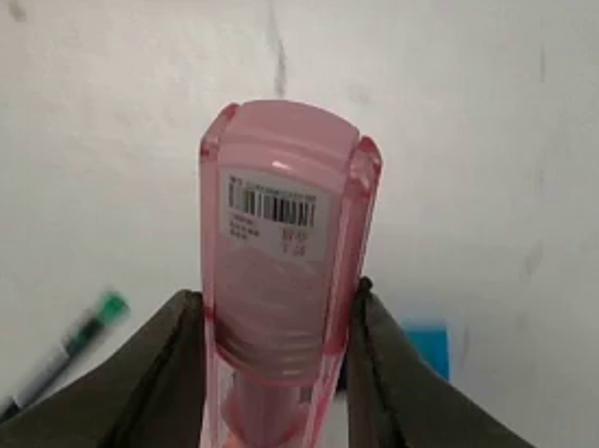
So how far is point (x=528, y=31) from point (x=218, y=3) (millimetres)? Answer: 126 millimetres.
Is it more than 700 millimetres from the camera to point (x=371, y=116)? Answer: No.
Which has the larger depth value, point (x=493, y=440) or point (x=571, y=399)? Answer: Point (x=571, y=399).
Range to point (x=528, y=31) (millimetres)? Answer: 341 millimetres.
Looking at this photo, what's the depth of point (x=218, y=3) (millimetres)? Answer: 347 millimetres.
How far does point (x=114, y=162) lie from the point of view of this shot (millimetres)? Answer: 350 millimetres.
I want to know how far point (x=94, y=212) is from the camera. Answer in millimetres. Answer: 350 millimetres.
